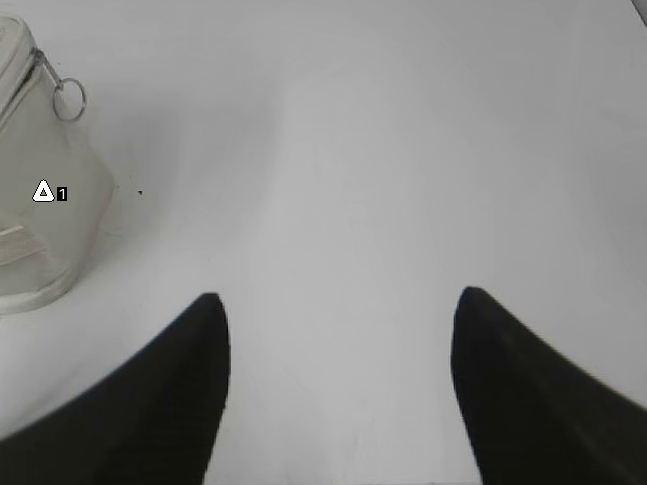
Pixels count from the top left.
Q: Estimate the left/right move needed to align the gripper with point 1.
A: left by 186 millimeters
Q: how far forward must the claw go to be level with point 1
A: approximately 223 millimeters
